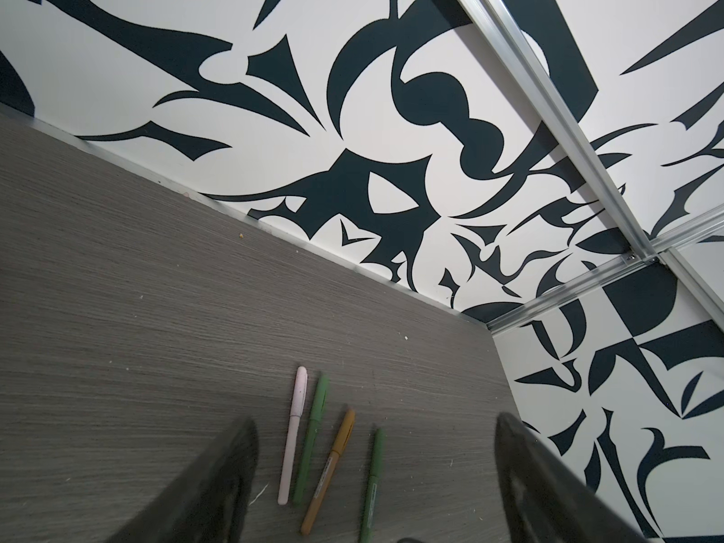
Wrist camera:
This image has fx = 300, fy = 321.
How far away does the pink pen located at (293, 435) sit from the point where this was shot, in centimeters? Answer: 36.8 centimeters
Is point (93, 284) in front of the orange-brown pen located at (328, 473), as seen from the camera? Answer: yep
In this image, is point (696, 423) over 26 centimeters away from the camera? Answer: yep
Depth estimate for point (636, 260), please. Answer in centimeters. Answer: 70.9 centimeters
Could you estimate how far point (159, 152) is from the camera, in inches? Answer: 16.8 inches
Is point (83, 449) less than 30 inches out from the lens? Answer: yep
